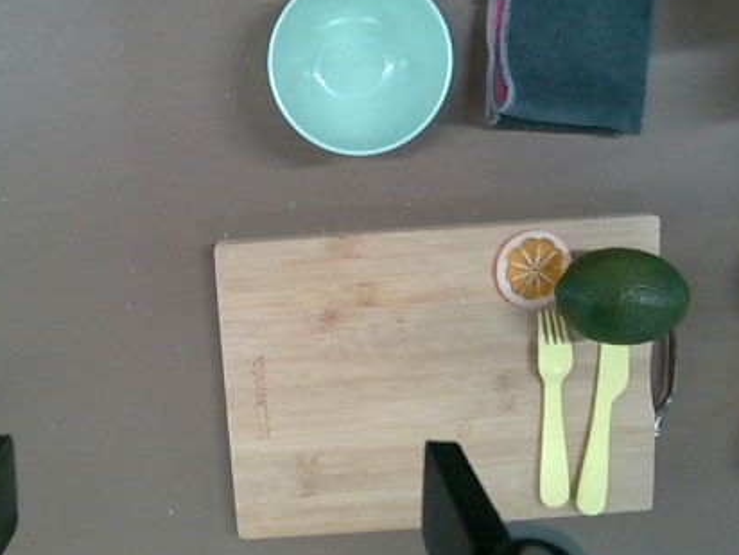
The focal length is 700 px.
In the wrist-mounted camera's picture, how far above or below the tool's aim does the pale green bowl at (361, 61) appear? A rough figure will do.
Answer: For the arm to point straight at the pale green bowl, its up/down shift in the gripper's own frame is 12 centimetres up.
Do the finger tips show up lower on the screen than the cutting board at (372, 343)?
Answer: Yes.
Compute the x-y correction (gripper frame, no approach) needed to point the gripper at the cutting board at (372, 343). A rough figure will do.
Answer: Aligning the claw with the cutting board at (372, 343) in the end effector's frame takes 9 centimetres right and 9 centimetres down.
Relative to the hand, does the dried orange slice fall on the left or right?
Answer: To center on the dried orange slice, the arm must translate right.
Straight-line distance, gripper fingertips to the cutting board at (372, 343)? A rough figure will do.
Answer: The straight-line distance between the gripper tips and the cutting board is 37 centimetres.
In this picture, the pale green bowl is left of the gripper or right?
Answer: The pale green bowl lies to the gripper's right.
